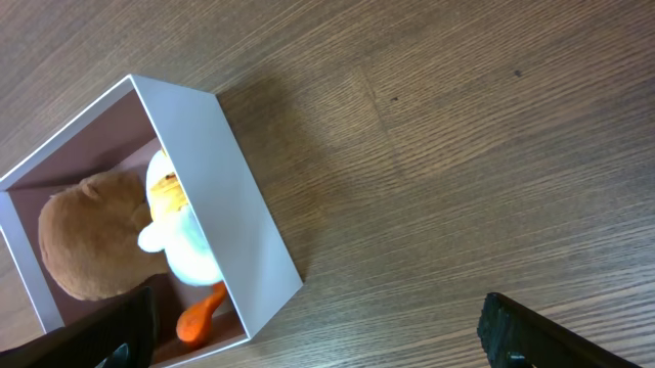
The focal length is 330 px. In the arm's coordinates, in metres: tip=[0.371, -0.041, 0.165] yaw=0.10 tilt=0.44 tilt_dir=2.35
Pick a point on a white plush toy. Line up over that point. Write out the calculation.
White plush toy: at (174, 235)
Spot straight below the gripper: (389, 206)
Offset right in the image ≈ -0.155 m
Offset up in the image ≈ -0.021 m
Image right, in the arm's axes = (cos(yaw), sin(yaw)) = (cos(0.10), sin(0.10)) = (0.995, 0.100)
Image up, in the arm's axes = (-sin(yaw), cos(yaw)) = (-0.100, 0.995)
Move = offset right × image right + offset up × image up = -0.155 × (0.995, 0.100) + (-0.021) × (-0.100, 0.995) = (-0.152, -0.036) m
Target = tip + move = (0.371, -0.041) + (-0.152, -0.036) = (0.219, -0.077) m
Distance to move = √((-0.152)² + (-0.036)²) = 0.156 m
Lined up already (within 0.02 m)? 0.156 ≥ 0.02, so no
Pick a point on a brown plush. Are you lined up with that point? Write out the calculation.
Brown plush: at (94, 218)
Spot straight below the gripper: (389, 206)
Offset right in the image ≈ -0.237 m
Offset up in the image ≈ -0.012 m
Image right, in the arm's axes = (cos(yaw), sin(yaw)) = (cos(0.10), sin(0.10)) = (0.995, 0.100)
Image up, in the arm's axes = (-sin(yaw), cos(yaw)) = (-0.100, 0.995)
Move = offset right × image right + offset up × image up = -0.237 × (0.995, 0.100) + (-0.012) × (-0.100, 0.995) = (-0.235, -0.036) m
Target = tip + move = (0.371, -0.041) + (-0.235, -0.036) = (0.136, -0.077) m
Distance to move = √((-0.235)² + (-0.036)²) = 0.238 m
Lined up (within 0.02 m)? 0.238 ≥ 0.02, so no
